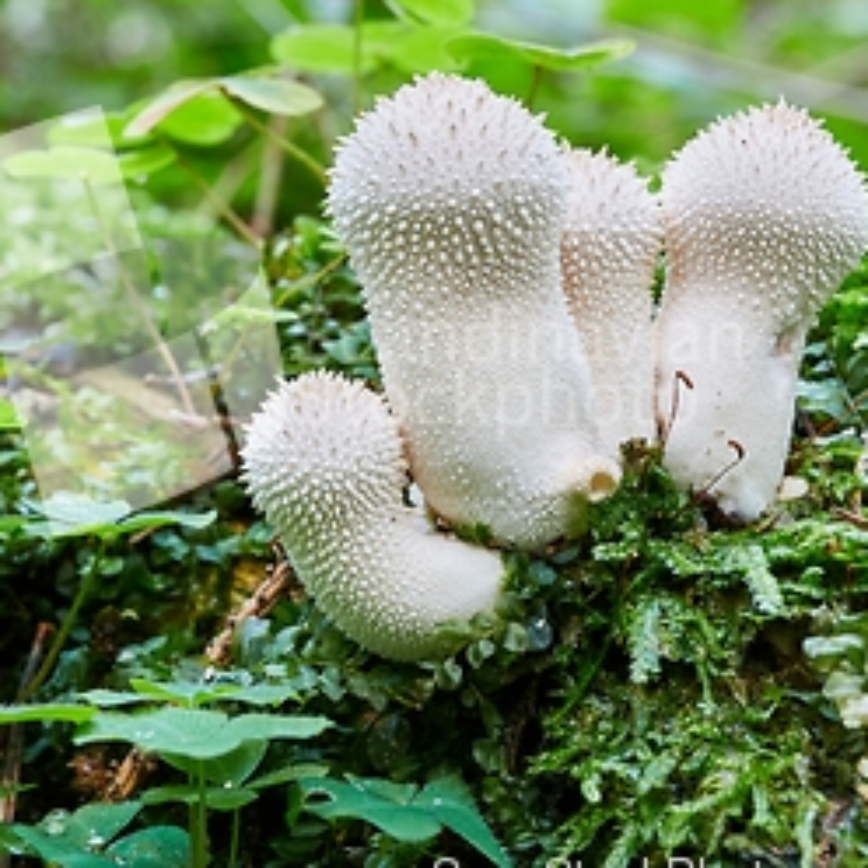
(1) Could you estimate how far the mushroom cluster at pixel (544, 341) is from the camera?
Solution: About 23.9 centimeters.
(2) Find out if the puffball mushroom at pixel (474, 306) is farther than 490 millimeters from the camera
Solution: nope
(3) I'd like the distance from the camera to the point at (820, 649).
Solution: It's 22.5 centimeters away.
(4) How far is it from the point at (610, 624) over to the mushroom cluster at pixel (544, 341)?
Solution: Roughly 3.5 centimeters in a straight line.
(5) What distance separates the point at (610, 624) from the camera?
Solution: I'd estimate 23.8 centimeters.
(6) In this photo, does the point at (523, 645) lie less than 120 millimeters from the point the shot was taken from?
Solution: nope
